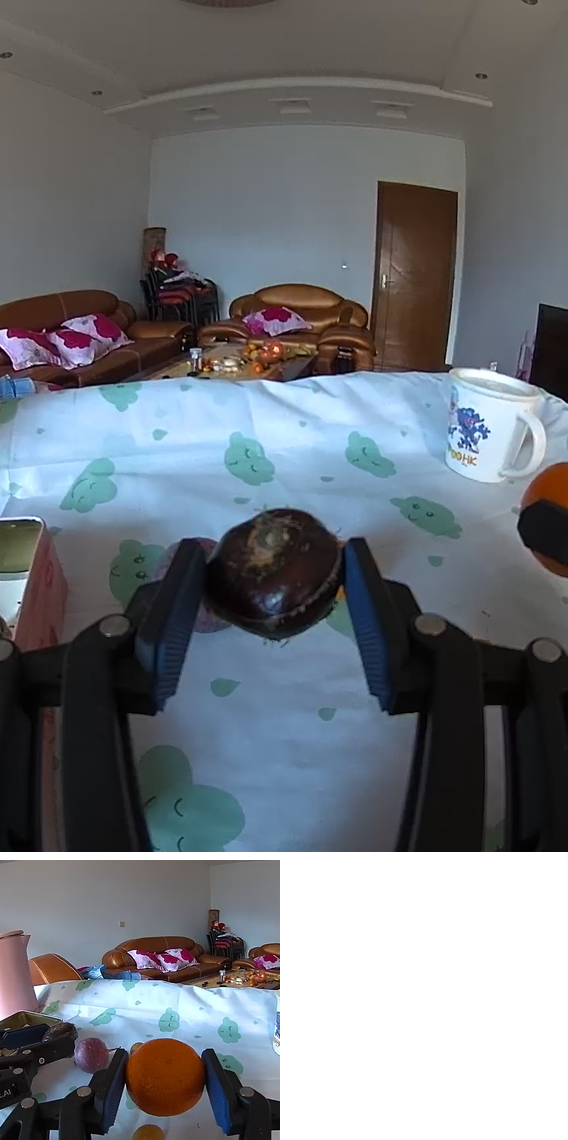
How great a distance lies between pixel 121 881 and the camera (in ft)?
8.963

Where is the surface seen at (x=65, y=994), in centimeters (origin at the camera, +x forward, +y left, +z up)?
(51.1, 20.6, 1.5)

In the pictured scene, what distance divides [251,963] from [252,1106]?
3.490m

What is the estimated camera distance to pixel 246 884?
10.882ft

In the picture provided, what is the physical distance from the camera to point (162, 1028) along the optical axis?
0.374 m

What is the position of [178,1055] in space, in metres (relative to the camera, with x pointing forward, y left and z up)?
(0.101, -0.020, -0.030)

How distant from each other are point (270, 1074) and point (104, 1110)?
24.6 centimetres

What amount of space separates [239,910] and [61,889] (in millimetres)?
3590

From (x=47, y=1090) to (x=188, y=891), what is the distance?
4.323 metres

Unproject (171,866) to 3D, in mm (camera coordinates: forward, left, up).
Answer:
(3224, -541, 2654)

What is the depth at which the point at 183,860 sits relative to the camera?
11.040ft

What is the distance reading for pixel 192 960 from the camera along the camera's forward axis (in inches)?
122.14

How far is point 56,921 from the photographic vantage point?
2.317 metres

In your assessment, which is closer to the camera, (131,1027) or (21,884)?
(131,1027)

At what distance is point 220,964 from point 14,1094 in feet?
11.294

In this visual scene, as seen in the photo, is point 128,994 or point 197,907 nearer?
point 128,994

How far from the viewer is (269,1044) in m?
0.281

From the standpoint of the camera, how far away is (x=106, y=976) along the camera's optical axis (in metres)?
1.590

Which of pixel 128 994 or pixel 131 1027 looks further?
pixel 128 994

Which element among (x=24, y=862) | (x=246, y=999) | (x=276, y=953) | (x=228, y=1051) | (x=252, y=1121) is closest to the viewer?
(x=252, y=1121)

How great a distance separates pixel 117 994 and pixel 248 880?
4504mm

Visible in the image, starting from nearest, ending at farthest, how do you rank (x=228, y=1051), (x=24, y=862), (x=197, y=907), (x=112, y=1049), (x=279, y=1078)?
(x=279, y=1078)
(x=228, y=1051)
(x=112, y=1049)
(x=24, y=862)
(x=197, y=907)

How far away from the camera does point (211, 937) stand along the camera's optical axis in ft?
12.831
